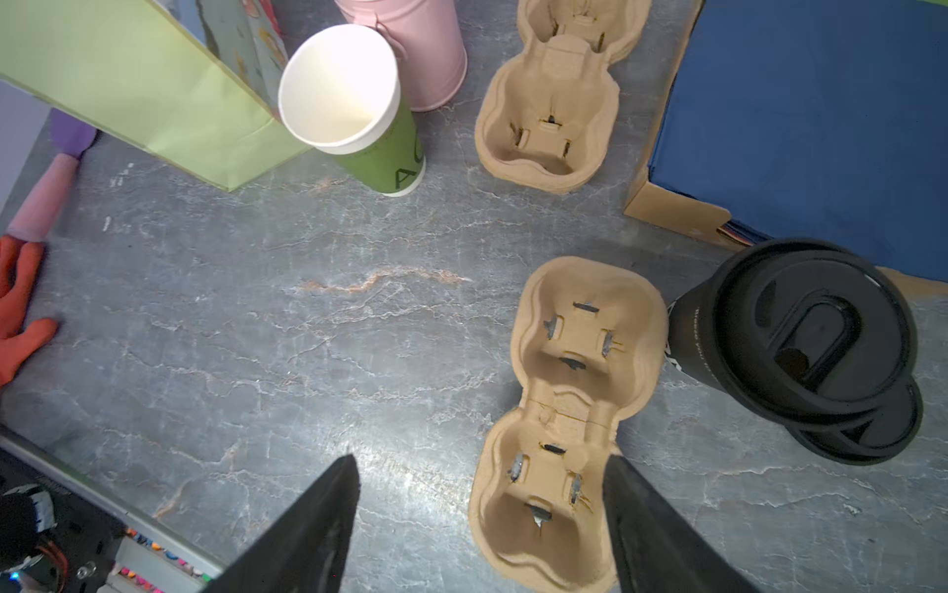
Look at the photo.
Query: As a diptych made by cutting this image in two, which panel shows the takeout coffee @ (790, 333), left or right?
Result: Right.
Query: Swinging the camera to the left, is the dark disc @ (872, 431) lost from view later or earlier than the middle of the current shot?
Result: Earlier.
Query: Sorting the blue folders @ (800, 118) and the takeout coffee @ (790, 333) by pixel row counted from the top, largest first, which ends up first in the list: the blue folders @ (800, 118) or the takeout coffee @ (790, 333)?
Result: The takeout coffee.
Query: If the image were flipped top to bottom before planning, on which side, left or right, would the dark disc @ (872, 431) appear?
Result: Right.
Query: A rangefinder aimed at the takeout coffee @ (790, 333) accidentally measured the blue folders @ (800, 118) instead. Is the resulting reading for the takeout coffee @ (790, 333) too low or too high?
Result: Too high.
